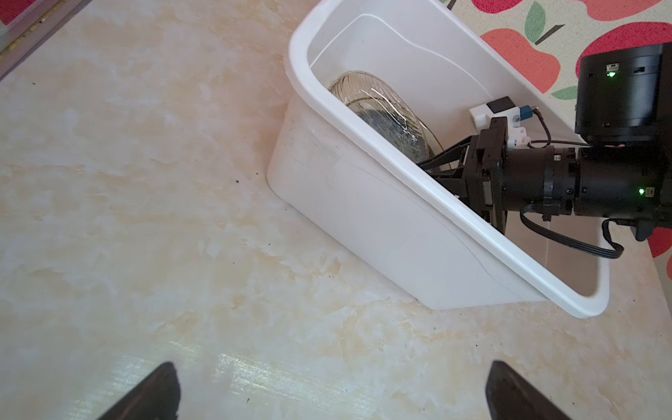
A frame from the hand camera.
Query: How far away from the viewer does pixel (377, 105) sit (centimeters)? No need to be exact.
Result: 41 centimeters
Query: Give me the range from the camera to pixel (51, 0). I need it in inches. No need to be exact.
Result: 15 inches
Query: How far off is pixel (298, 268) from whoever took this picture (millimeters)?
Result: 353 millimeters
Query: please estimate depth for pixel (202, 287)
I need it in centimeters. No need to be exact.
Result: 30 centimeters
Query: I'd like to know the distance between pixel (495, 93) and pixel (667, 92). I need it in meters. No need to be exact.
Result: 0.18 meters
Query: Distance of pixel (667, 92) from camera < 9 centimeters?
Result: no
